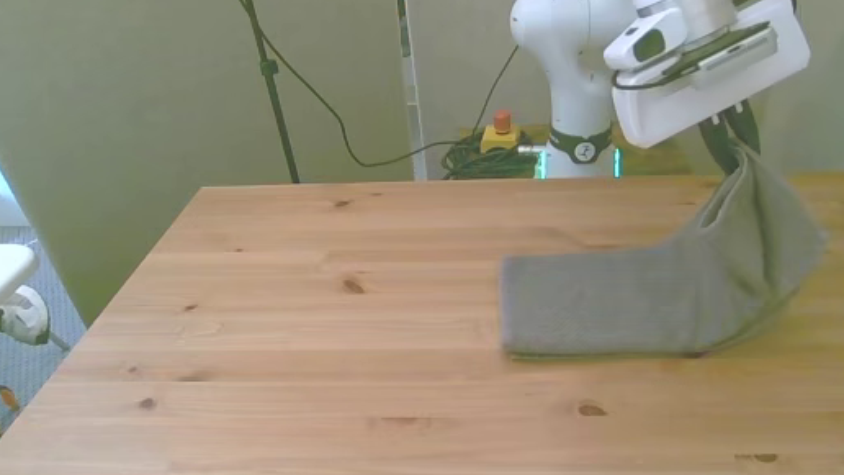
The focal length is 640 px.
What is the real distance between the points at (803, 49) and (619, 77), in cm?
18.4
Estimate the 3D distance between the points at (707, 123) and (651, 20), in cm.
12.1
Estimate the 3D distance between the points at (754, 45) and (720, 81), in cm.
4.8
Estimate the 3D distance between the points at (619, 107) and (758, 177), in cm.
17.1
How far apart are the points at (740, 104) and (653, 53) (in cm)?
11.8
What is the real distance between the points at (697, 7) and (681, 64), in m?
0.056
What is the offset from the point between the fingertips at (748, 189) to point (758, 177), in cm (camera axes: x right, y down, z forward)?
0.5, -1.1, -1.4
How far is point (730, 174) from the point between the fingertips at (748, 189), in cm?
2.8
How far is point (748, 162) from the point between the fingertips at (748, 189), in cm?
3.4
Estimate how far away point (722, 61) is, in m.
0.636
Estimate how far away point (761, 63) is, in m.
0.639
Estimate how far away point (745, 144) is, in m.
0.668
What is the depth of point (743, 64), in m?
0.637
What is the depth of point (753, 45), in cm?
63.6
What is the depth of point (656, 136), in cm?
64.4
